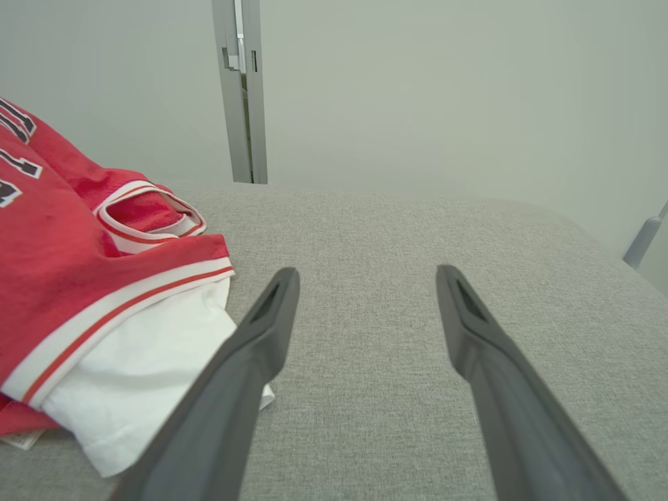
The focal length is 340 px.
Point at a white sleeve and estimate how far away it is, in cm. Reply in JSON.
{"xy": [140, 376], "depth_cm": 16.8}
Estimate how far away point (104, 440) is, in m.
0.152
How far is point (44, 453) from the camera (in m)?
0.165
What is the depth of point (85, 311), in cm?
16.8
